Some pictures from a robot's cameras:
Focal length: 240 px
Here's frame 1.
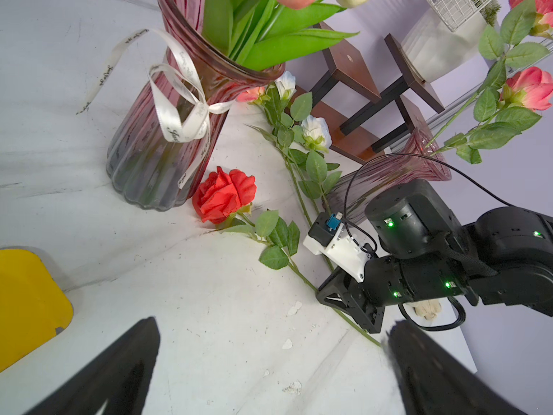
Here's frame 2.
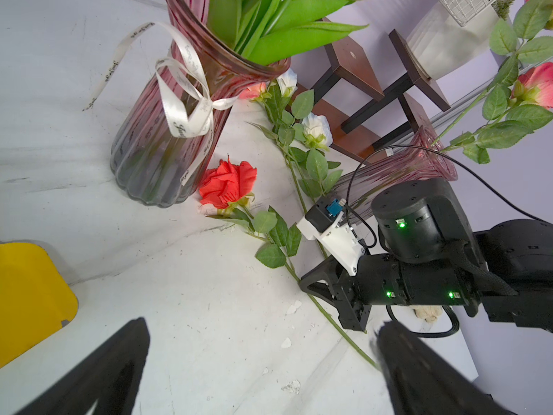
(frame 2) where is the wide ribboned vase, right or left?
Left
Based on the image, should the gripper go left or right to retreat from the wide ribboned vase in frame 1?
Right
